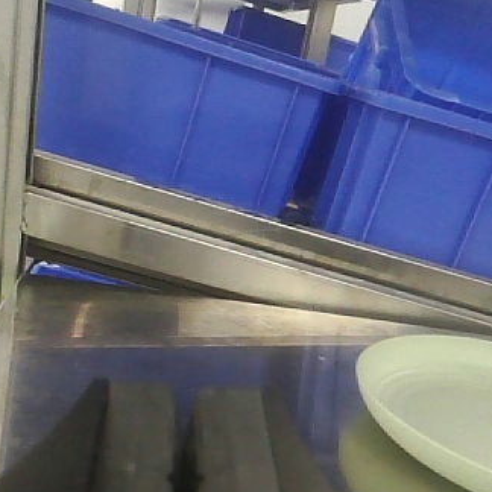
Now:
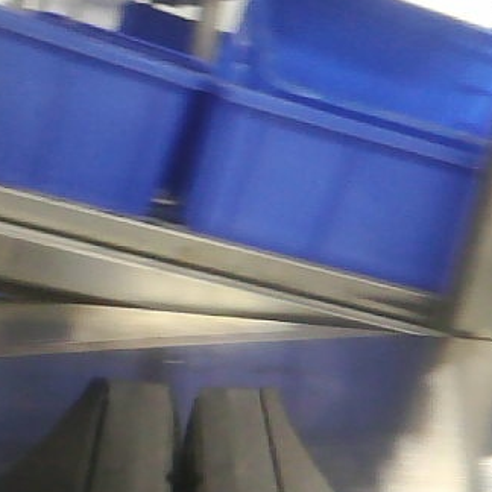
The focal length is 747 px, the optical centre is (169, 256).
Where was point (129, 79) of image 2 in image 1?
[269, 84]
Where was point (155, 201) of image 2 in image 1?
[287, 203]
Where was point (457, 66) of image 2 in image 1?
out of view
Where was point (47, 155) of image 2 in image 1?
[186, 157]
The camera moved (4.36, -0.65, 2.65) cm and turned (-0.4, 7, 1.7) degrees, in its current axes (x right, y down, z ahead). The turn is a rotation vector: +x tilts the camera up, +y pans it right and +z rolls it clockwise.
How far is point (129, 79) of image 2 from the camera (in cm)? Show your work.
Same point in image 1: (269, 84)
Lens distortion: small
With the camera's turn undone = (269, 84) rotated by (0.4, -7, -1.7) degrees = (172, 78)
Parallax in x = 172 - 129 = 43 px
Pixels from centre = 172 - 169 = 3 px
Depth = (focal length * move right - pixels from centre * move ahead) / parallax = (747 * 4.36 - 3 * 2.65) / 43 = (3256.92 - 7.95) / 43 = 3248.97 / 43 = 75.6 cm
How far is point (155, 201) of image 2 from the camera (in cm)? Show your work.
Same point in image 1: (287, 203)
Lens distortion: small
With the camera's turn undone = (287, 203) rotated by (0.4, -7, -1.7) degrees = (193, 196)
Parallax in x = 193 - 155 = 38 px
Pixels from centre = 193 - 169 = 24 px
Depth = (focal length * move right - pixels from centre * move ahead) / parallax = (747 * 4.36 - 24 * 2.65) / 38 = (3256.92 - 63.6) / 38 = 3193.32 / 38 = 84.0 cm
